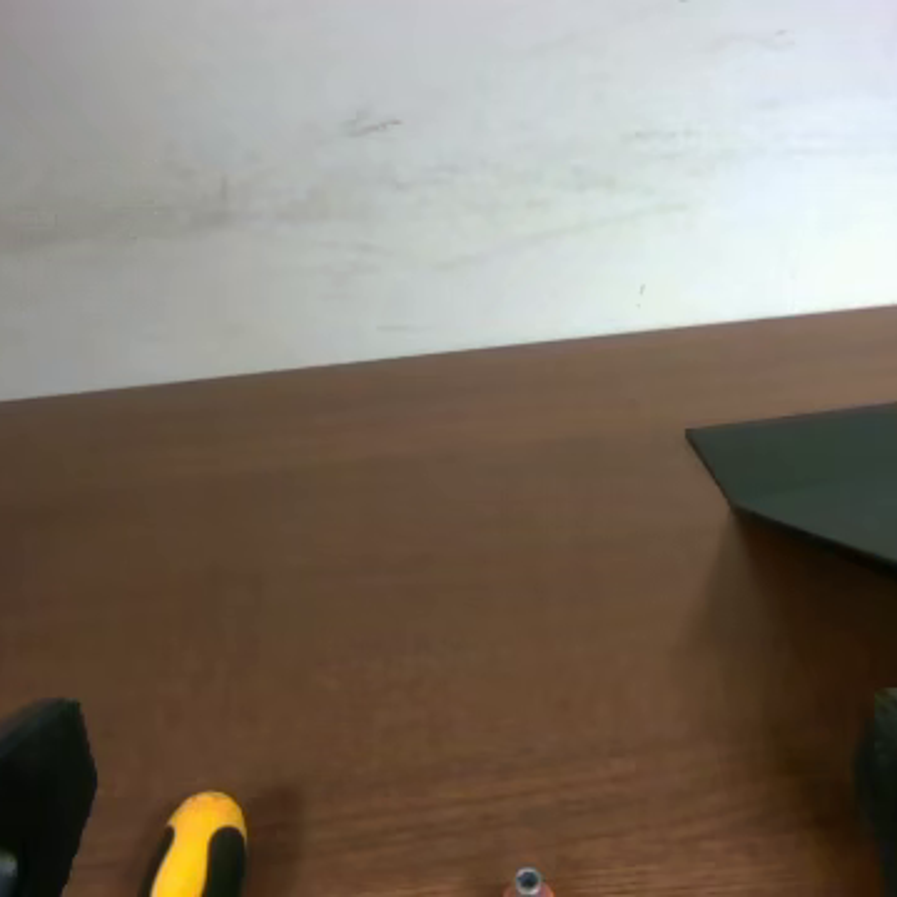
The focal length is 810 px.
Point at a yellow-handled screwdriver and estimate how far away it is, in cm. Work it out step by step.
Pixel: (218, 835)
Endpoints: (163, 844), (245, 844)
Span in pixels = 245 - 163 = 82 px
Actual span: about 2.4 cm
Depth = focal length * actual span / span in pixels = 810 * 2.4 / 82 = 23.7 cm
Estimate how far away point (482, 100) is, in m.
0.552
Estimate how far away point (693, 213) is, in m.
0.599
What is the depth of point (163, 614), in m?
0.387
